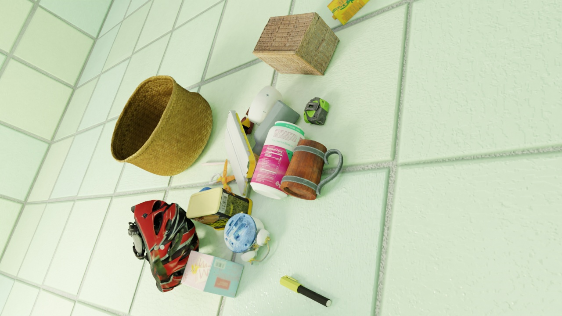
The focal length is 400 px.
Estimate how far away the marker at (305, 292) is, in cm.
77.5
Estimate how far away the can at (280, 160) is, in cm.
92.2
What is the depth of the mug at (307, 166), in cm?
85.2
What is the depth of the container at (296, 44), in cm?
103.4
